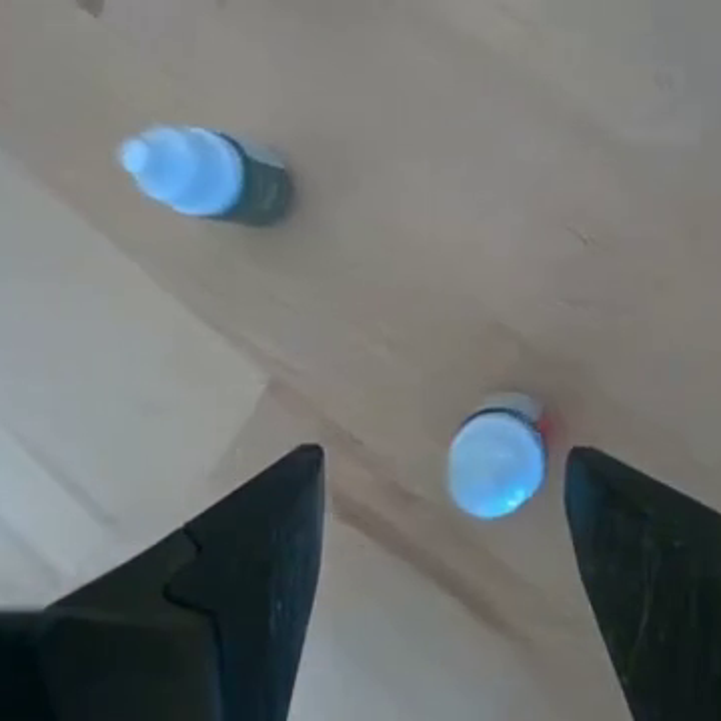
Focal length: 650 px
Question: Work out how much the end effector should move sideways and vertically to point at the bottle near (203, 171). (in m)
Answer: 0.047 left, 0.045 up

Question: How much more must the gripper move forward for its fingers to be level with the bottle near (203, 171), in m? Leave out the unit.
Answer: 0.033

